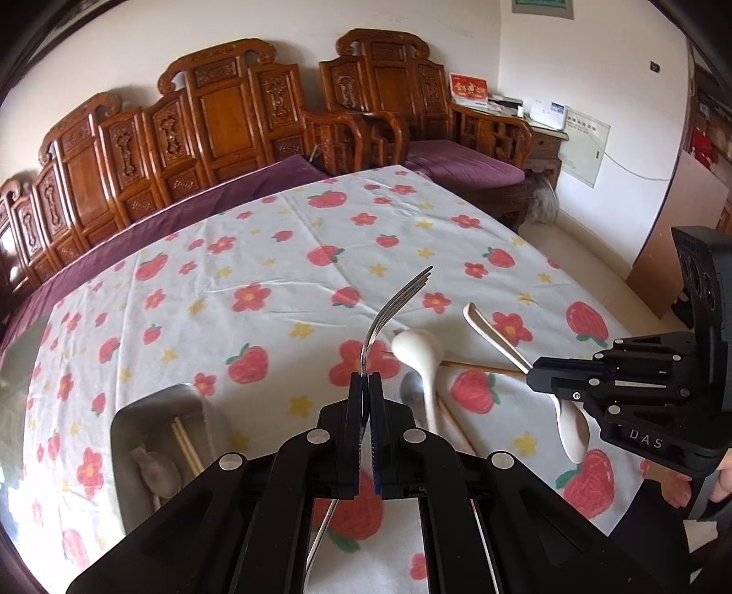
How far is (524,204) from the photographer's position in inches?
42.92

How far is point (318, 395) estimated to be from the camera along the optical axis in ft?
0.860

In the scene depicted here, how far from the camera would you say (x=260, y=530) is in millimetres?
43

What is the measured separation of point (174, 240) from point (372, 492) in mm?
585

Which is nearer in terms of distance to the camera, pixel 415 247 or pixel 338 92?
pixel 415 247

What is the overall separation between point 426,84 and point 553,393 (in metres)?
1.584

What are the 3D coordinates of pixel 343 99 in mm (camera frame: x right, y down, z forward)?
(-100, -973, 1023)

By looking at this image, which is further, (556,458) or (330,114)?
(330,114)

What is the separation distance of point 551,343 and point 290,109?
4.119ft

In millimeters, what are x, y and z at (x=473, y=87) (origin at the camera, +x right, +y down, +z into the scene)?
(629, -1307, 1166)

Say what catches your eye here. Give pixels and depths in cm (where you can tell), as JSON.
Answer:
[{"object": "steel fork", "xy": [398, 302]}, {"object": "white soup spoon", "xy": [419, 352], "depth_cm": 26.4}, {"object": "flowered tablecloth", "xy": [284, 274], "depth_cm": 38.4}, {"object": "metal utensil tray", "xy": [151, 411], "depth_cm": 20.7}, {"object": "single wooden chopstick", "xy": [481, 368], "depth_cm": 27.3}, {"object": "metal spoon", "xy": [412, 389], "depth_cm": 26.4}]

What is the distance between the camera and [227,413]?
9.73 inches

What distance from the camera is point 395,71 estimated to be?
1.012 meters

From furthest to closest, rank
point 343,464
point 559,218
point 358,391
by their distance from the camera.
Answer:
point 559,218 > point 358,391 > point 343,464

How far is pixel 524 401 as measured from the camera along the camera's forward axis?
0.245 m

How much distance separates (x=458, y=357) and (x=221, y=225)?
1.635ft

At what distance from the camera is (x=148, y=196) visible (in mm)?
854

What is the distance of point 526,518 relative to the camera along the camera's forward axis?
0.043 meters
